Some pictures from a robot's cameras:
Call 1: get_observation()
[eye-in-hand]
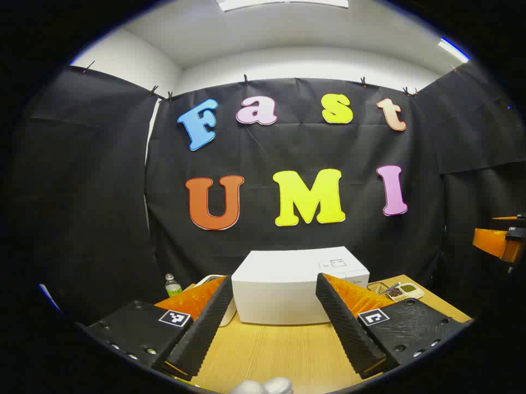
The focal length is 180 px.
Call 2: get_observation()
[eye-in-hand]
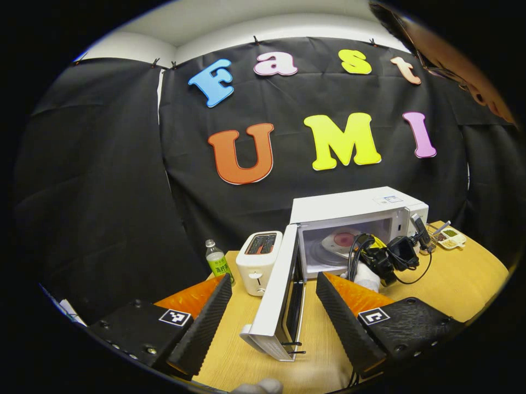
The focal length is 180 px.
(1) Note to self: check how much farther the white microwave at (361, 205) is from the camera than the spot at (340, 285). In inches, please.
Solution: 13.4 in
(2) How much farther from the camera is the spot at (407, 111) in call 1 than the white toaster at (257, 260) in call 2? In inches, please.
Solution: 11.8 in
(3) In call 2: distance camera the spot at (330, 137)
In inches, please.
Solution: 28.1 in
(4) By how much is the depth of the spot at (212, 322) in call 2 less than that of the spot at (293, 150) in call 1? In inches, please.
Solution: 29.6 in
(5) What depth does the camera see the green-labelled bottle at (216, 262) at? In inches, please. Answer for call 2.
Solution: 18.7 in
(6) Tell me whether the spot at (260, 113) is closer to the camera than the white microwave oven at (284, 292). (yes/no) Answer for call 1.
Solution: No
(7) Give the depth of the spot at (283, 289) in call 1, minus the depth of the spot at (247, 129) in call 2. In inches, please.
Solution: -13.2 in
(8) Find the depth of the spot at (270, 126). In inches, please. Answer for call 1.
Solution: 33.3 in
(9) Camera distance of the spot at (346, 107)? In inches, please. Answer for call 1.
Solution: 32.3 in
